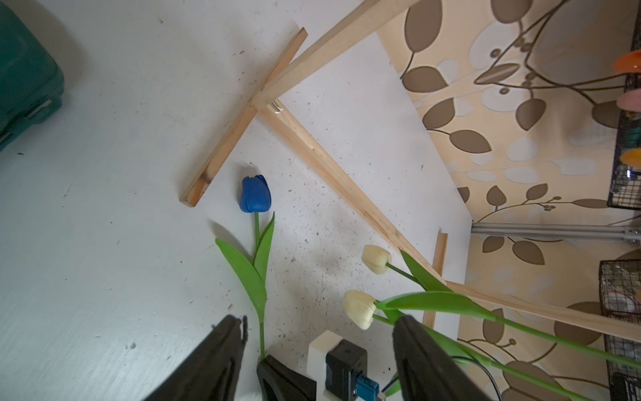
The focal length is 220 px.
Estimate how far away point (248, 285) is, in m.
0.27
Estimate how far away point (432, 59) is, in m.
0.50
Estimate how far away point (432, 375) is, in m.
0.07
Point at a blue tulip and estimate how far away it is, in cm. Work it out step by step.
Position in the image: (255, 193)
Opposite edges: (254, 176), (255, 212)
Size in the image = √((255 − 254)² + (212 − 176)²) = 36 px
Physical size ≈ 4.0 cm
Depth = focal length × physical size ÷ size in the image = 220 × 4.0 ÷ 36 = 24.4 cm
